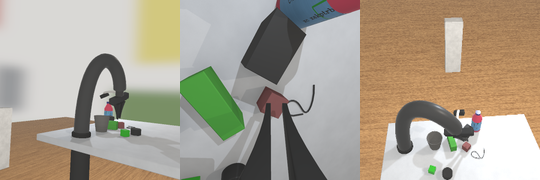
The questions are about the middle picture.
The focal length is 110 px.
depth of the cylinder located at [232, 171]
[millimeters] 217 millimeters
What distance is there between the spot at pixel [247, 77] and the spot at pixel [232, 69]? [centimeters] 3 centimeters
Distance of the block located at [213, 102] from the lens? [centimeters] 13 centimeters
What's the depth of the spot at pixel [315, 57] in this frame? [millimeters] 214 millimeters
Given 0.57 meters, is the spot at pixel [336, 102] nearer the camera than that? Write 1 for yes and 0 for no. 1
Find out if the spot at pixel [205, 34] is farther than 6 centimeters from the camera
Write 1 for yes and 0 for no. 1
